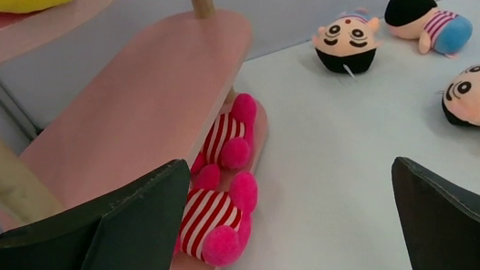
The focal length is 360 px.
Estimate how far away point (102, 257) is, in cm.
8.3
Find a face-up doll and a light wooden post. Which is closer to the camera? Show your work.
Face-up doll: at (346, 44), depth ≈ 66.0 cm
Light wooden post: at (17, 192), depth ≈ 24.6 cm
Depths: 24.6 < 66.0
Answer: light wooden post
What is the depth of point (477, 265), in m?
0.081
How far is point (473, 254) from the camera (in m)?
0.083
